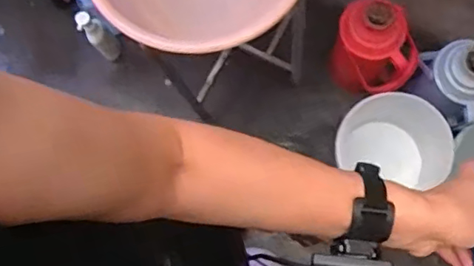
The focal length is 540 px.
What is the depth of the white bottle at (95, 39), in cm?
142.3
